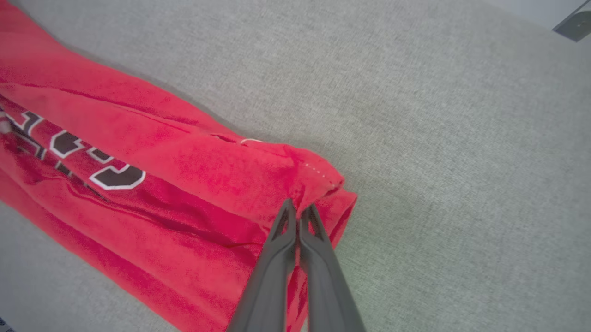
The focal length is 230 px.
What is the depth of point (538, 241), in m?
0.153
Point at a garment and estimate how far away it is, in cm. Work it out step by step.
Location: (153, 184)
Endpoints: (96, 268), (180, 98)
Apparent span = sqrt((180 - 96)^2 + (268 - 98)^2) = 190 px
Real span: about 13.2 cm
Distance = focal length * real span / apparent span = 230 * 13.2 / 190 = 16.0 cm
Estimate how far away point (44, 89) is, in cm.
15.9
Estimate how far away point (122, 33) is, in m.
0.196
